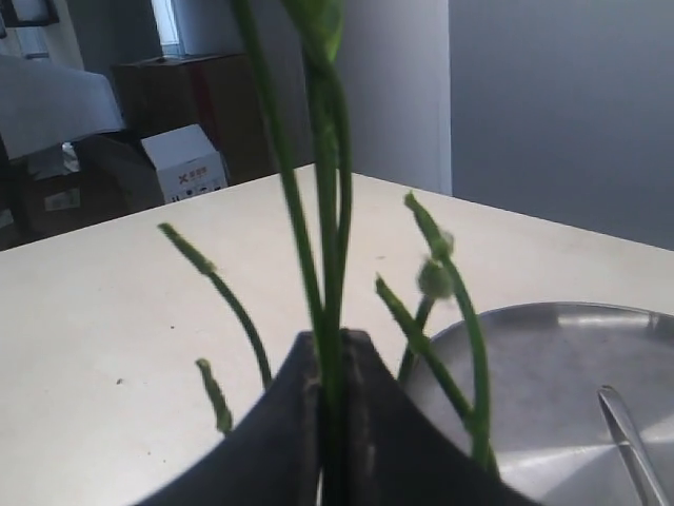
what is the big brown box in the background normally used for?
it's normally used for storing or shipping things.
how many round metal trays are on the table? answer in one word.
one
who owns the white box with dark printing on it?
i can't tell from the photo who owns it.
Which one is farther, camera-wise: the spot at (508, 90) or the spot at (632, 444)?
spot at (508, 90)
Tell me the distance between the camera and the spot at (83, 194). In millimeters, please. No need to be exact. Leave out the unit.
2165
